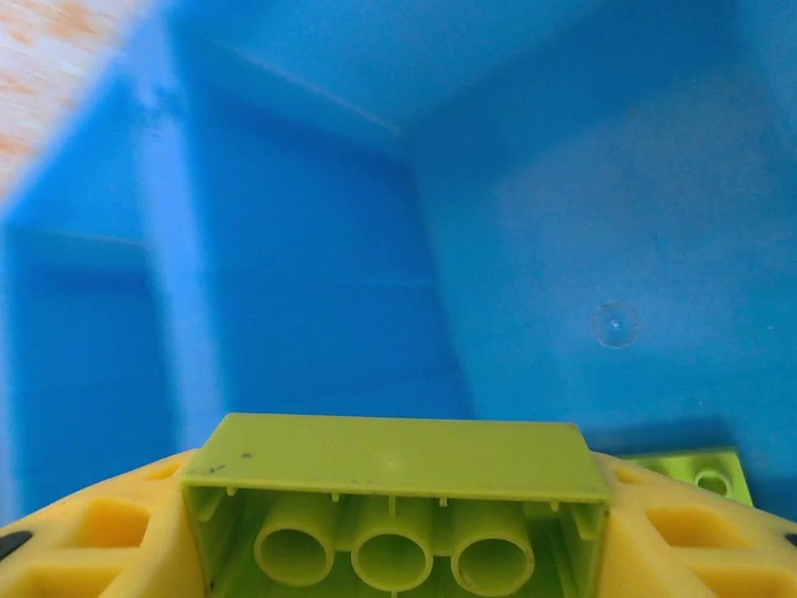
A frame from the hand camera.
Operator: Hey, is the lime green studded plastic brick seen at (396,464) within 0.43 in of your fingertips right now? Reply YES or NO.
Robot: NO.
